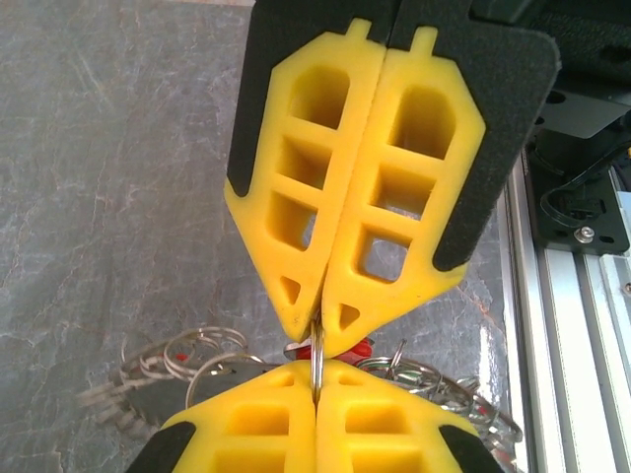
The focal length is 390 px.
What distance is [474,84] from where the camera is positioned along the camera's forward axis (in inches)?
2.52

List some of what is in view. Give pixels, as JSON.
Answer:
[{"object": "keyring", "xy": [316, 357]}, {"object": "keys", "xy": [359, 347]}]

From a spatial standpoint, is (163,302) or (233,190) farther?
(163,302)

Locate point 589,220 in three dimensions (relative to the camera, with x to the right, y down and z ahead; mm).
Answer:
(232, -14, 320)

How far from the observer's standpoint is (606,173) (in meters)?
0.340

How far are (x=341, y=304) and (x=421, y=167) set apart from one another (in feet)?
0.108

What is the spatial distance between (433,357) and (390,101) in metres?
0.240

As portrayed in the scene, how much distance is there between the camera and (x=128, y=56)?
0.489 metres

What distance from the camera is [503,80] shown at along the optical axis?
0.205ft

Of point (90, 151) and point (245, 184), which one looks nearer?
point (245, 184)

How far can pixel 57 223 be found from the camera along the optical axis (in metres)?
0.346

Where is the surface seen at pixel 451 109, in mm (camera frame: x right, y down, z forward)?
(24, -22, 67)

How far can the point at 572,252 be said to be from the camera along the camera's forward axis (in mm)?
314

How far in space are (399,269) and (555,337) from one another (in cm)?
12.0

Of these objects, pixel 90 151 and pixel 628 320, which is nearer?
pixel 628 320

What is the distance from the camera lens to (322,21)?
70 mm

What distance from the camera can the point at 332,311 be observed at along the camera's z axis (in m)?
0.082

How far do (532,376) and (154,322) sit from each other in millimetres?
274
